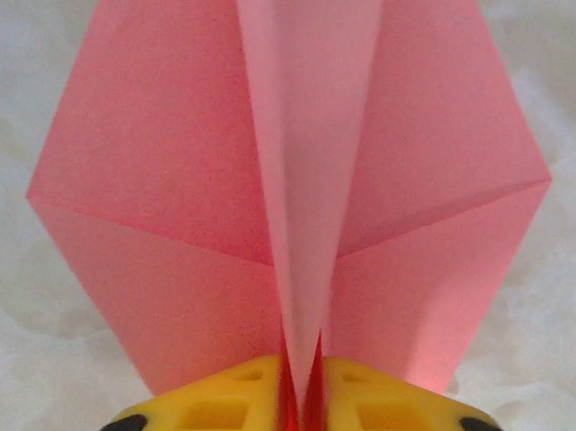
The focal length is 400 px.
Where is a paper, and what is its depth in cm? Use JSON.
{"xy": [403, 154], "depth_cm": 8.3}
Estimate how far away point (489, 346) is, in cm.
10.8
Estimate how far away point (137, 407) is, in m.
0.067
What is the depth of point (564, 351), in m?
0.108
